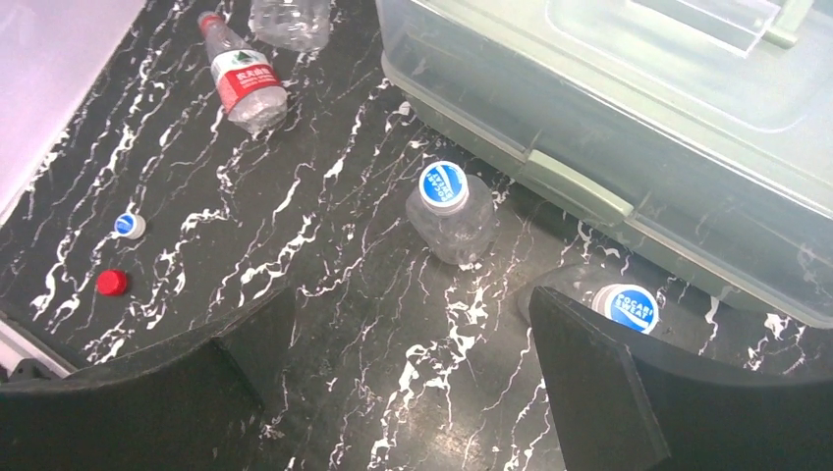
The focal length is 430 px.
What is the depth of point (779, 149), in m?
0.247
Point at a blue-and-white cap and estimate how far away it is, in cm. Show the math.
Pixel: (443, 183)
Edges: (437, 162), (450, 213)
Span in pixels = √((450 − 437)² + (213 − 162)²) = 53 px
Real span ≈ 3.3 cm
Distance from the camera = focal length × real span / span in pixels = 430 × 3.3 / 53 = 26.8 cm
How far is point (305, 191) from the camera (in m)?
0.508
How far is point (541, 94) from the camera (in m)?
0.295
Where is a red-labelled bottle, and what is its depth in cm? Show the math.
Pixel: (252, 93)
Edges: (214, 80), (264, 56)
Span in pixels = √((264 − 214)² + (80 − 56)²) = 55 px
Real span ≈ 6.6 cm
Distance from the camera = focal length × real span / span in pixels = 430 × 6.6 / 55 = 51.6 cm
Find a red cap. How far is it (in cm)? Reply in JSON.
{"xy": [111, 279], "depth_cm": 51.3}
